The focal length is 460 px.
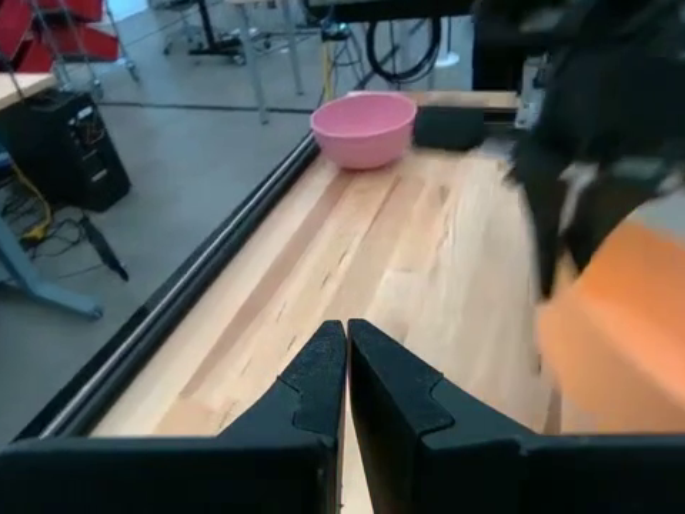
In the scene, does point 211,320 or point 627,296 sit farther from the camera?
point 211,320

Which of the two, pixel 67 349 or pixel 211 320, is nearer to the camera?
pixel 211 320

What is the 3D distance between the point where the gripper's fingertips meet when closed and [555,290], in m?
0.201

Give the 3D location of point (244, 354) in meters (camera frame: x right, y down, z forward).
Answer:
(-0.095, 0.094, 0.438)

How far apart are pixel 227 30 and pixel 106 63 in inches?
45.58

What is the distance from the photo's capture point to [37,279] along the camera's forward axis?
1845mm

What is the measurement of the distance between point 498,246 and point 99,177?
233.5cm

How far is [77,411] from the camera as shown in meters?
0.384

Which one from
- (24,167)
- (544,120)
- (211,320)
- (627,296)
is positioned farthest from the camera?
(24,167)

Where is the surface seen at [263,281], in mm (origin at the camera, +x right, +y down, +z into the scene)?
(-90, 28, 517)

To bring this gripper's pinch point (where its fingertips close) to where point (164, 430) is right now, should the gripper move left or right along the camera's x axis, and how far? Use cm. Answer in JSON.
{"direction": "left", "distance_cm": 15.3}

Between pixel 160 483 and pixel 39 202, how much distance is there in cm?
302.2

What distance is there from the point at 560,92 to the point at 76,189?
8.483 feet

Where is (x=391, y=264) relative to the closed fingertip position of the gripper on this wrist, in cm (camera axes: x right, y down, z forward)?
(5.2, -1.1, 40.9)

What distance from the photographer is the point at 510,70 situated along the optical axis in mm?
949

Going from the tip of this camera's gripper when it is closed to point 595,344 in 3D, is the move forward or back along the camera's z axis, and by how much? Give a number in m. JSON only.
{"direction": "forward", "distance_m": 0.128}

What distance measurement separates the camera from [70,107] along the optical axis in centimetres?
209.8

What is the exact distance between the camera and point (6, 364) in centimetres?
159.4

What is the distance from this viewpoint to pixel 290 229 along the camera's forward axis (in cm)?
59.1

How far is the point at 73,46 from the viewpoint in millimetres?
3650

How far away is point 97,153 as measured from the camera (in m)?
2.282

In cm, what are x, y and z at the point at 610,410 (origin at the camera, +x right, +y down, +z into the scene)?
(13.0, 7.5, 23.5)

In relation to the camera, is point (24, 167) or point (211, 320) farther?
point (24, 167)

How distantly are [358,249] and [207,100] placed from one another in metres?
3.380

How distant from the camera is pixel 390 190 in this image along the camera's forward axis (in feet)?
2.082

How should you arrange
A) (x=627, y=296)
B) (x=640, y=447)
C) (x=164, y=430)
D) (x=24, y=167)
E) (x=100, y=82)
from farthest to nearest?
(x=100, y=82) > (x=24, y=167) > (x=164, y=430) > (x=627, y=296) > (x=640, y=447)

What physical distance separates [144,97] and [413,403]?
4.305 metres
